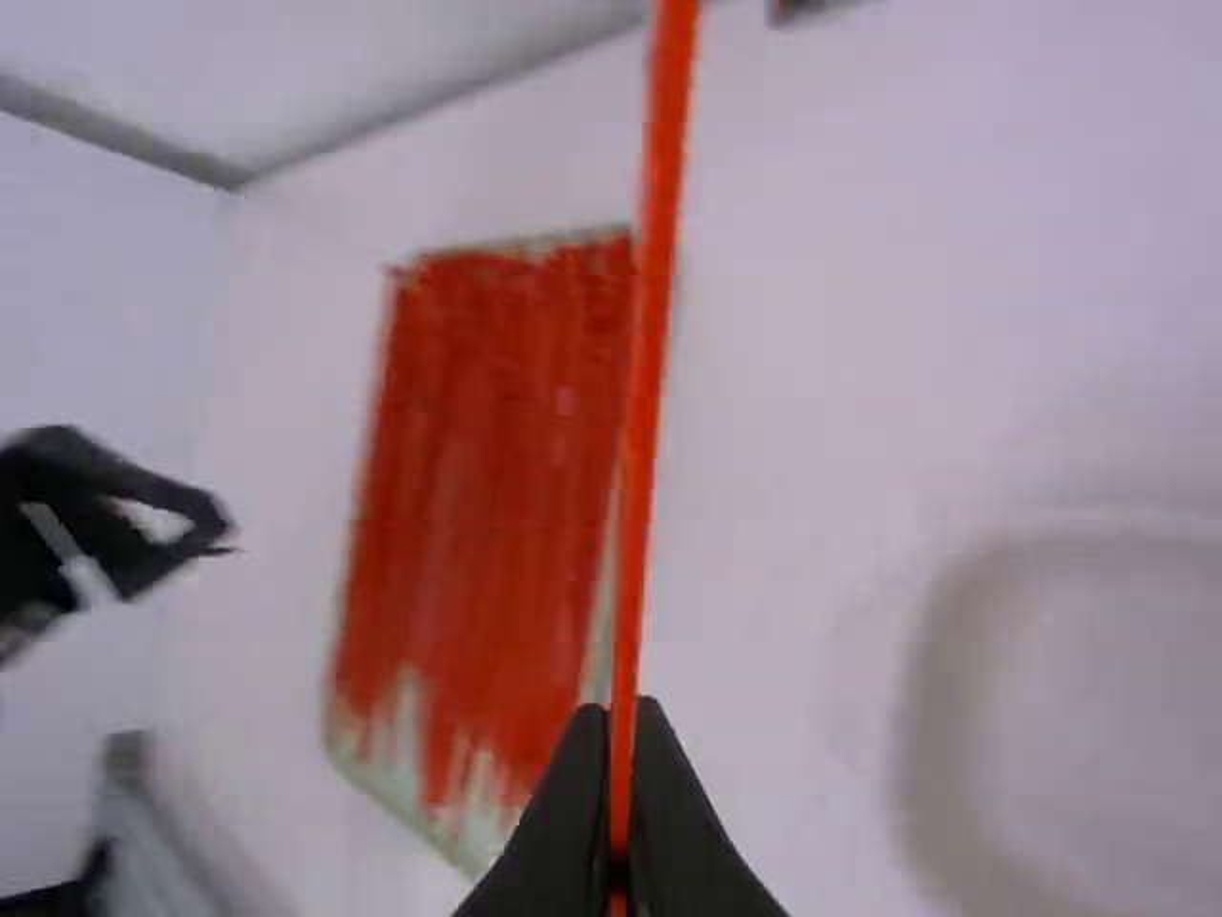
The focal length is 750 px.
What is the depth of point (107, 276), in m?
0.757
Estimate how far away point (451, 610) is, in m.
0.473
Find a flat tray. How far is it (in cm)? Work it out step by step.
Position in the image: (493, 554)
Edges: (441, 851), (516, 240)
Span in pixels = √((516 - 441)² + (851 - 240)²) = 616 px
Actual span ≈ 38.3 cm
Distance from the camera = focal length × actual span / span in pixels = 750 × 38.3 / 616 = 46.6 cm
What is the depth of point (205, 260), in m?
0.820
